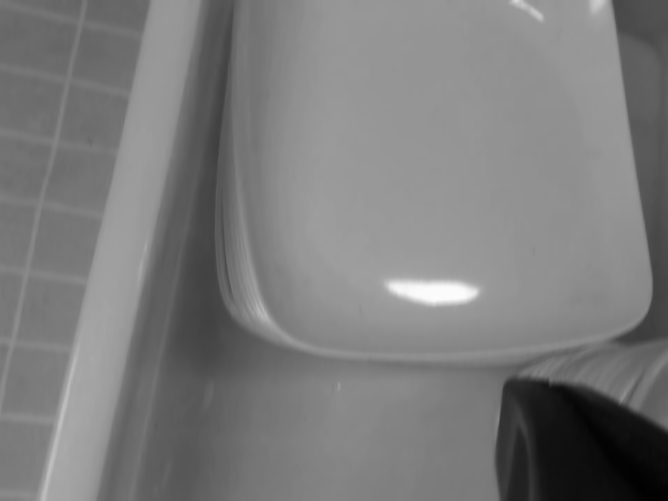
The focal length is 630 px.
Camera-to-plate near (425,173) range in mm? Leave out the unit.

352

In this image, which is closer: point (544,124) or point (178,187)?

point (178,187)

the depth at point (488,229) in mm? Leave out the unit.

356

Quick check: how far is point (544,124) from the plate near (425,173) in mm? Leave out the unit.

81

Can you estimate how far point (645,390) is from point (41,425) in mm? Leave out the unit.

305

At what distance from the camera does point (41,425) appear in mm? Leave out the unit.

337

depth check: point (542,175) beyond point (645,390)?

Yes

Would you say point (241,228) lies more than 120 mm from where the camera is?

Yes

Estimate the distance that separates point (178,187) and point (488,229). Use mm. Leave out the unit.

180

